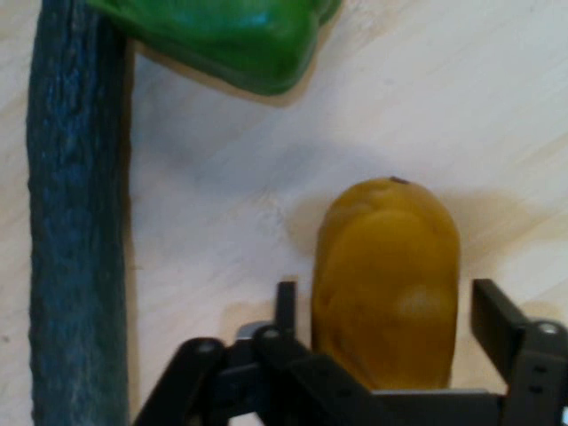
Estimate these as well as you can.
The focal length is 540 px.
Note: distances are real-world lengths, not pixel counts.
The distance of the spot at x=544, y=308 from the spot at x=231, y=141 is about 14.2 centimeters.
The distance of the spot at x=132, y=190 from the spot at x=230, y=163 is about 4.6 centimeters.
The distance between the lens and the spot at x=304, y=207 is 22.4 centimeters.
